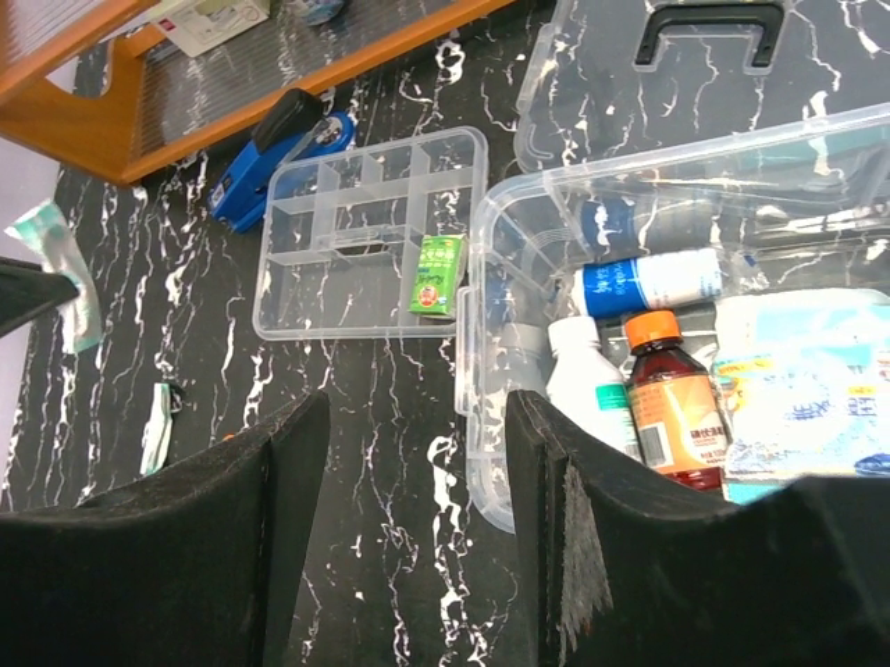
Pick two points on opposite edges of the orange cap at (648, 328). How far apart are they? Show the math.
True size ≈ 2.8 cm
Endpoints: (626, 334), (676, 321)
Apparent size = √((676 - 626)² + (334 - 321)²) = 52 px
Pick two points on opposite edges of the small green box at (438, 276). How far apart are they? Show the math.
True size ≈ 6.0 cm
Endpoints: (431, 317), (447, 235)
Apparent size = √((447 - 431)² + (317 - 235)²) = 84 px
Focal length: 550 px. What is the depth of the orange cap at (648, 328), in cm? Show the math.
Distance from the camera = focal length × true size / apparent size = 550 × 2.8 / 52 = 29.6 cm
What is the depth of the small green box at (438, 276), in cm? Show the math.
Distance from the camera = focal length × true size / apparent size = 550 × 6.0 / 84 = 39.3 cm
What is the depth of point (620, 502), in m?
0.070
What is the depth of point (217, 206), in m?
0.491
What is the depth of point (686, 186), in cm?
24.5
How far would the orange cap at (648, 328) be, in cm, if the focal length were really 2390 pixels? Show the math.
Distance from the camera = focal length × true size / apparent size = 2390 × 2.8 / 52 = 128.7 cm
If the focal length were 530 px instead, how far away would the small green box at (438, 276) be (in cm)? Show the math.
Distance from the camera = focal length × true size / apparent size = 530 × 6.0 / 84 = 37.9 cm
